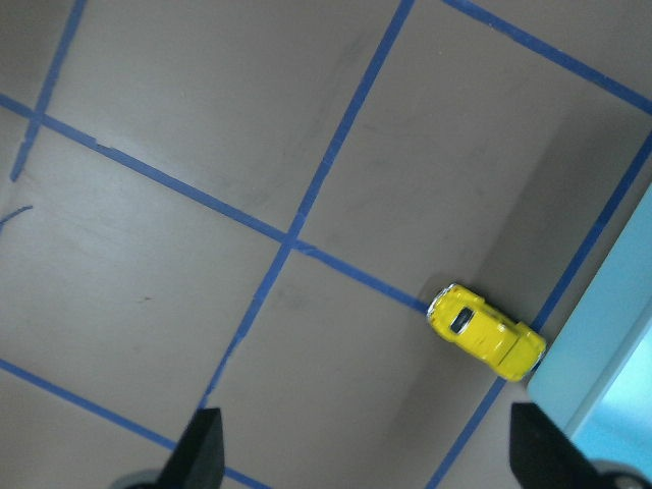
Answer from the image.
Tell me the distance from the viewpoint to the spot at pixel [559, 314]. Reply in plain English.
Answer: 43.5 cm.
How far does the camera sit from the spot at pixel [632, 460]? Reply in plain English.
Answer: Looks like 45.6 cm.
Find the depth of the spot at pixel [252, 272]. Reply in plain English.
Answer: It's about 43.5 cm away.
